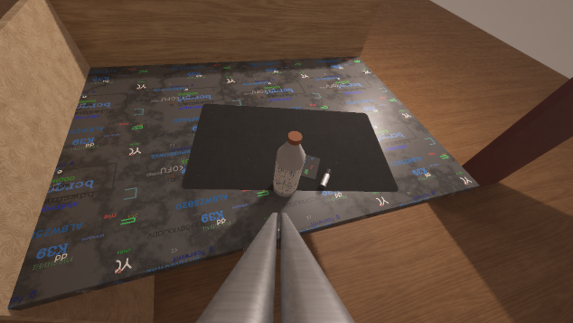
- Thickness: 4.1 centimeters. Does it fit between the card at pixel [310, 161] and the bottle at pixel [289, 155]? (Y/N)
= N
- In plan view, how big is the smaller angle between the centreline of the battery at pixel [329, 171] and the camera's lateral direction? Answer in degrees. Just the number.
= 66
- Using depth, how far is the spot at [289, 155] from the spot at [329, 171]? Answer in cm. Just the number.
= 20.8
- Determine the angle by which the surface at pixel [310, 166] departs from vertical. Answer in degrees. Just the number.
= 90
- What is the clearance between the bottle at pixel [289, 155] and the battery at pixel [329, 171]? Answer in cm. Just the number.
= 6.4
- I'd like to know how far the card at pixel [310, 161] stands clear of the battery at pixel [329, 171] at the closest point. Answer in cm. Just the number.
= 1.9
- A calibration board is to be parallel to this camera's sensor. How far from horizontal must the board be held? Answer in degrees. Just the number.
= 40
